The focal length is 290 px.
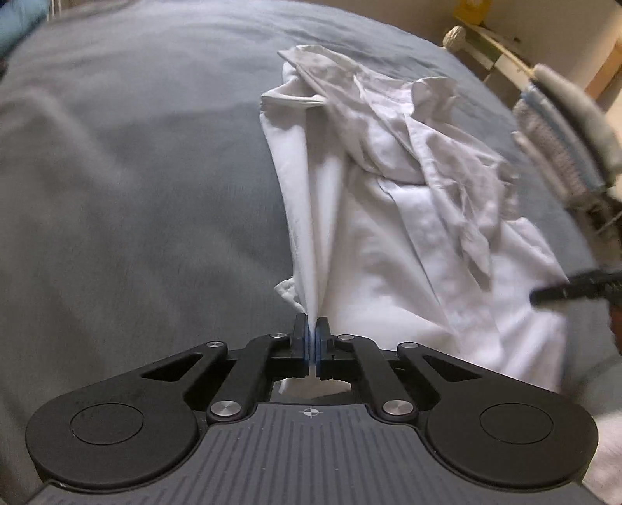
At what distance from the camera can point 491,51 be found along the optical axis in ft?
3.225

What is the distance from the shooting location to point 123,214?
0.544ft

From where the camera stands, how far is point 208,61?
29.2 centimetres

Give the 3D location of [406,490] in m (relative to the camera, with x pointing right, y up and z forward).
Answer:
(0.016, -0.041, 0.036)

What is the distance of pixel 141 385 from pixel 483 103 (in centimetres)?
81.5

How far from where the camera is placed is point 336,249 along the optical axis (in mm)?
181

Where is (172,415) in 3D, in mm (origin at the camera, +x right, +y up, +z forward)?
(-32, -37, 54)

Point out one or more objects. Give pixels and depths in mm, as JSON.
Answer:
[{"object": "crumpled white shirt", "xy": [388, 186], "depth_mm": 225}, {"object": "grey bed cover", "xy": [136, 175], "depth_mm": 183}]

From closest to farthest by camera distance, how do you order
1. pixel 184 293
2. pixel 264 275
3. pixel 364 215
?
pixel 184 293 < pixel 264 275 < pixel 364 215

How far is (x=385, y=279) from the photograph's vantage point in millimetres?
184

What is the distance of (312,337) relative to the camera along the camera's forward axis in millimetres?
121

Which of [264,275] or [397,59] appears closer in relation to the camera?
[264,275]

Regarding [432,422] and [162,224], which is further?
[162,224]

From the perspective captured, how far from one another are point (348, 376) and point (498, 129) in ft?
2.179

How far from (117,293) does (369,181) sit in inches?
7.84

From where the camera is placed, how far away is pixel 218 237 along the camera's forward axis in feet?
0.595

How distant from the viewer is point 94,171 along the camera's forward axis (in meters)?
0.172

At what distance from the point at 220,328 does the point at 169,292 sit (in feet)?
0.121
